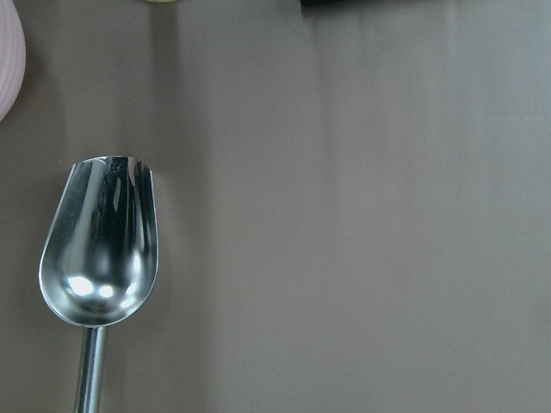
What depth does the camera see the steel scoop near (100, 242) at? Round it. Tell me briefly. About 33 centimeters.
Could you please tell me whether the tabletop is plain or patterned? The tabletop is a plain grey with no obvious pattern.
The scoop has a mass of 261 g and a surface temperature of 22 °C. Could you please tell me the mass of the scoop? The scoop has a mass of 261 g.
Checking: how far is pixel (261, 290) from my camera right now? Round it. Answer in a sentence. I'd say 37 centimeters.
10 centimeters: is pixel (81, 139) farther than that from the camera? Yes.
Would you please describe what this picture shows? A shiny metal scoop lies on a plain grey surface, with a pale pinkish object partly visible at the left edge and small parts of a yellowish object and a black object at the top edge.
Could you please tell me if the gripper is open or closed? I can't tell whether the gripper is open or closed, because no fingers or jaws can be clearly made out in the photo.
